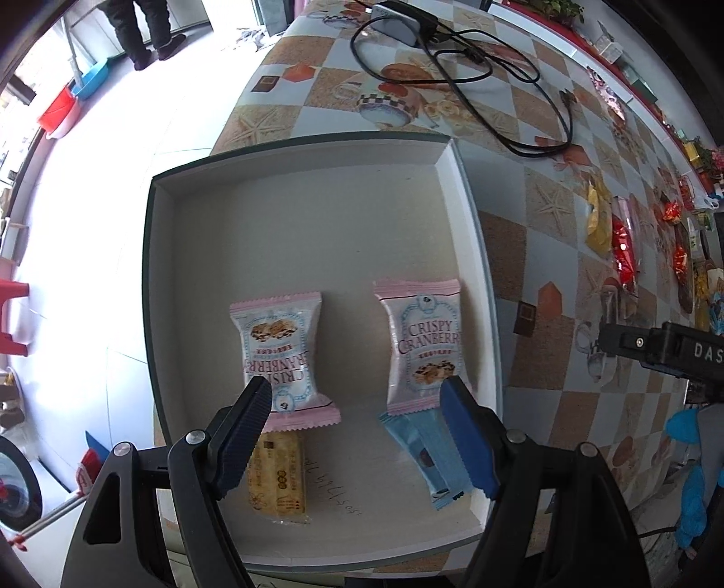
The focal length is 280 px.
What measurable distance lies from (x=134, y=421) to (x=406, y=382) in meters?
0.219

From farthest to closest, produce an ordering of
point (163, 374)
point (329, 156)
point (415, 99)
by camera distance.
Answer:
point (415, 99), point (329, 156), point (163, 374)

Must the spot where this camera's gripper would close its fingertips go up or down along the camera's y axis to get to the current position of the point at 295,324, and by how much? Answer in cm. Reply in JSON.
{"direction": "up", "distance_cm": 2.5}

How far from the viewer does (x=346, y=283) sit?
17.4 cm

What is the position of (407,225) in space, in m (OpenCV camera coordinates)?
(0.034, -0.055, 0.180)

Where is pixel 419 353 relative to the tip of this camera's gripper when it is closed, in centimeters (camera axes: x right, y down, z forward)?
(3.6, -0.9, 2.2)

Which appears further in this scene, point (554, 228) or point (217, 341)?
point (554, 228)

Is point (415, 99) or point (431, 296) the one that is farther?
point (415, 99)

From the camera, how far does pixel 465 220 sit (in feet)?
0.525

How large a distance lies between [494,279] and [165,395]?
0.775 feet

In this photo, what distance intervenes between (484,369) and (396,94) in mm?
230

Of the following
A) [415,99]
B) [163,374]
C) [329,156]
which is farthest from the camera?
[415,99]

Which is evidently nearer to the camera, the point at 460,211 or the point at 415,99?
the point at 460,211

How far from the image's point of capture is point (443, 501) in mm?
160

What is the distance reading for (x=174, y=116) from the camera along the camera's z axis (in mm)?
177

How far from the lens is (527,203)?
190 mm

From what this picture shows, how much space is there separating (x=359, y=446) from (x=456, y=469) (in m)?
0.069

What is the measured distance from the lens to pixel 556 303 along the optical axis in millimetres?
187

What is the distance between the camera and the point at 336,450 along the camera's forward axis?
0.544 feet

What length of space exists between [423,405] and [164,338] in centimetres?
16.8

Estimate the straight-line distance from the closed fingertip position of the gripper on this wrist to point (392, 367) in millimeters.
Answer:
33

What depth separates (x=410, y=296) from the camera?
0.159 m

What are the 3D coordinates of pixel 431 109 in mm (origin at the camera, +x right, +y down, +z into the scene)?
(64, -171, 189)

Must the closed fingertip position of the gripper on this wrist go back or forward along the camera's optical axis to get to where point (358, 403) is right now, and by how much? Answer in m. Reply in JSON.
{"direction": "forward", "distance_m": 0.039}

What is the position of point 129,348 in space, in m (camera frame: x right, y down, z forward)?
(-0.180, 0.032, 0.166)

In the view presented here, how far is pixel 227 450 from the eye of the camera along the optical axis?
0.214 feet

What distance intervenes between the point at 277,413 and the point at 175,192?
167 millimetres
